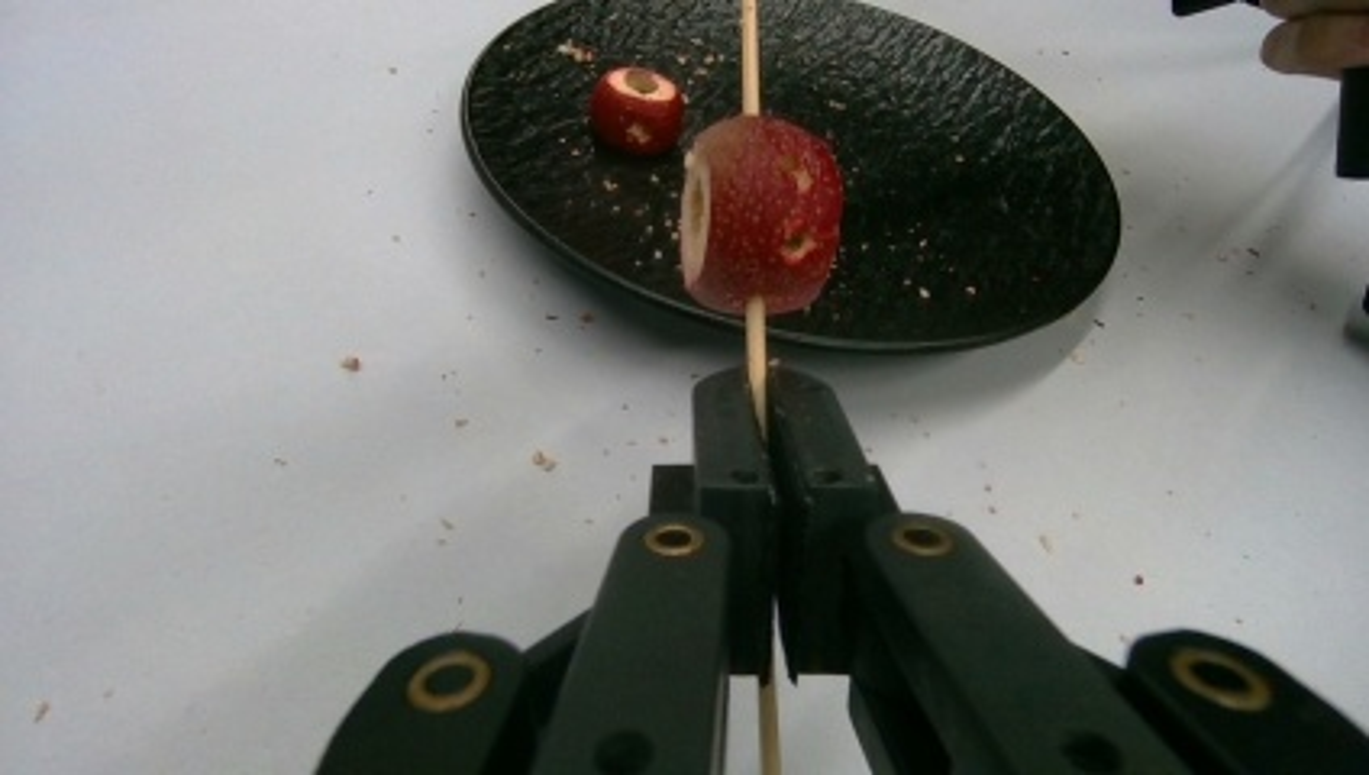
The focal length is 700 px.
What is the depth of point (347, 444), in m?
0.155
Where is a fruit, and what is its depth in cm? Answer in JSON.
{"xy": [763, 172], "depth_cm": 8.3}
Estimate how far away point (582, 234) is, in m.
0.179
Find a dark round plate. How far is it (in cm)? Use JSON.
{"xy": [983, 227], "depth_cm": 21.9}
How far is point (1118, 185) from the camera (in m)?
0.270
